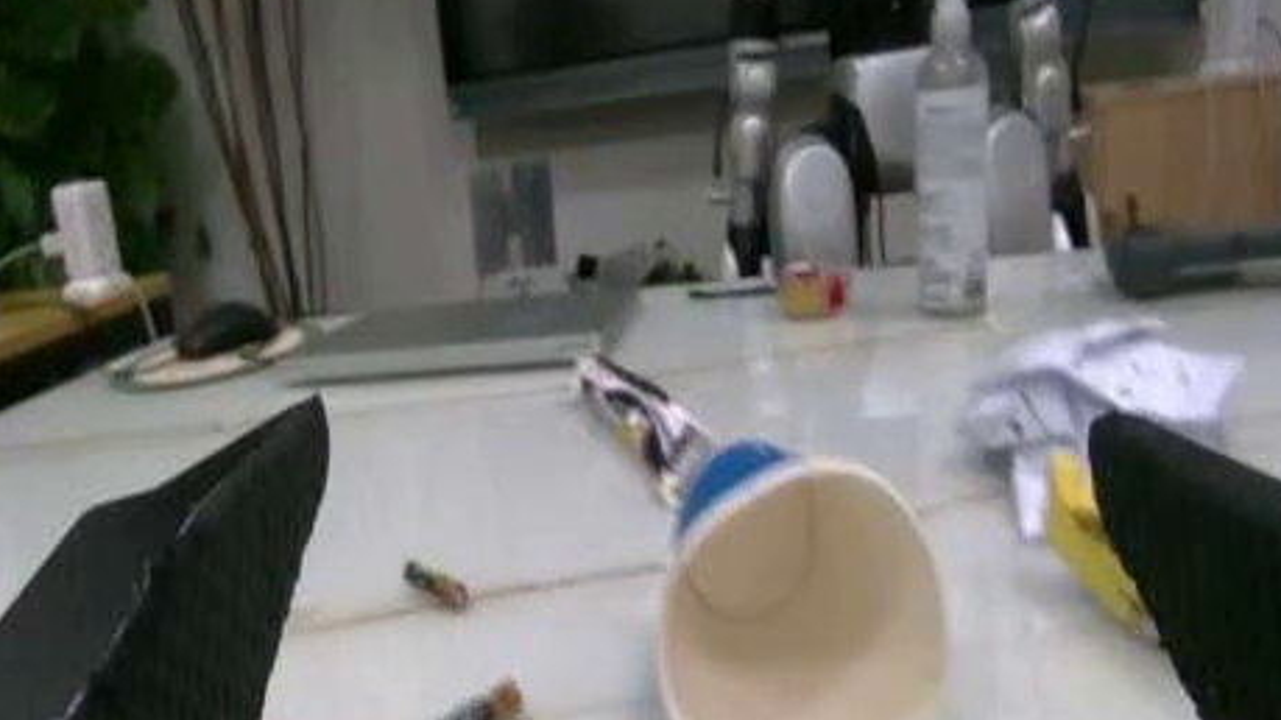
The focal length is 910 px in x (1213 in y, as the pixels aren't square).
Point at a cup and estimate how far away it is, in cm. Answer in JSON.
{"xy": [805, 606], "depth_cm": 29.3}
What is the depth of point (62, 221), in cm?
170.5
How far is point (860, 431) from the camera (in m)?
0.558
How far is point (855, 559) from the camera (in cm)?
28.7
